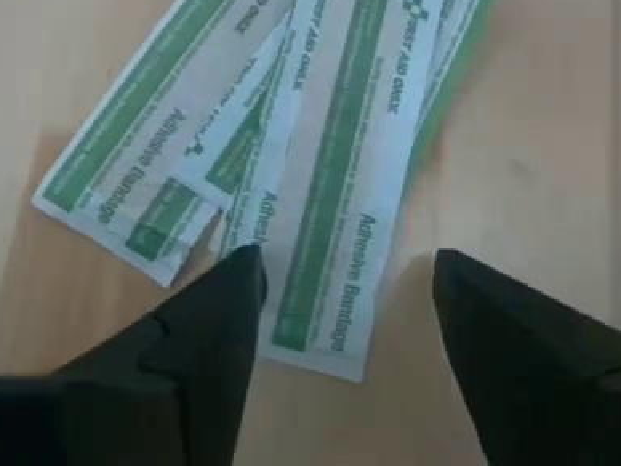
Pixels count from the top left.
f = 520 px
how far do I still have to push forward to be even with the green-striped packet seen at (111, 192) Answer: Counting only the direction the gripper points, the green-striped packet seen at (111, 192) is ahead of the jaw tips by 1.0 centimetres.
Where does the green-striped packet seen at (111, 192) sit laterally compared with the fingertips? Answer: The horizontal offset in the image from the tool tip to the green-striped packet seen at (111, 192) is 5.2 centimetres left.
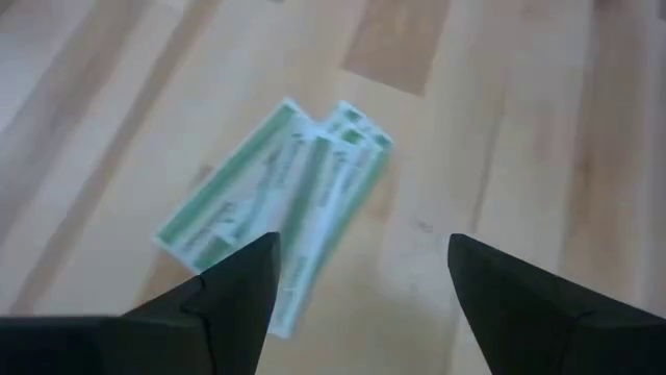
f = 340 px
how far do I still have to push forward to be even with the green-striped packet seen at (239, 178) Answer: Counting only the direction the gripper points, the green-striped packet seen at (239, 178) is ahead of the jaw tips by 5.5 centimetres.
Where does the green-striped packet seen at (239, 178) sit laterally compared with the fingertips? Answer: The horizontal offset in the image from the tool tip to the green-striped packet seen at (239, 178) is 5.5 centimetres left.
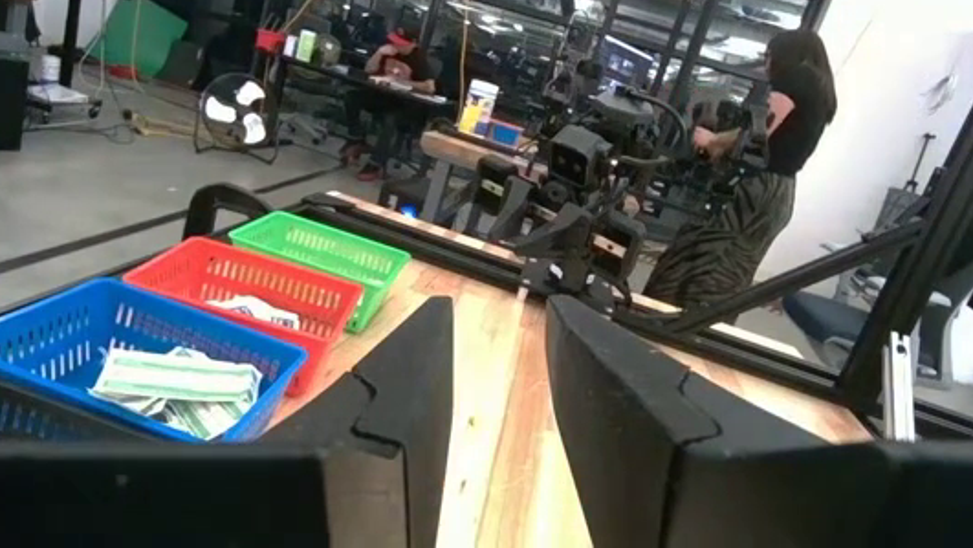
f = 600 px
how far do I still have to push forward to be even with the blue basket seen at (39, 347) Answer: Counting only the direction the gripper points, the blue basket seen at (39, 347) is ahead of the jaw tips by 20.6 centimetres.
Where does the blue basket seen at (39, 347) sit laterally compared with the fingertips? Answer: The horizontal offset in the image from the tool tip to the blue basket seen at (39, 347) is 25.5 centimetres left.
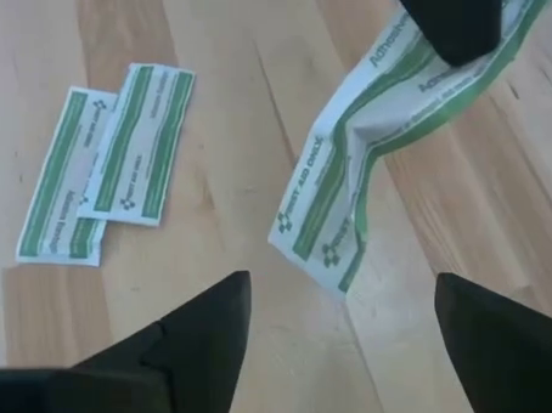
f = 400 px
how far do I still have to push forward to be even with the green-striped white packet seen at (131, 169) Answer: Counting only the direction the gripper points, the green-striped white packet seen at (131, 169) is ahead of the jaw tips by 8.6 centimetres.
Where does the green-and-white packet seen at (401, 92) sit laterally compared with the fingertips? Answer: The horizontal offset in the image from the tool tip to the green-and-white packet seen at (401, 92) is 1.1 centimetres right.
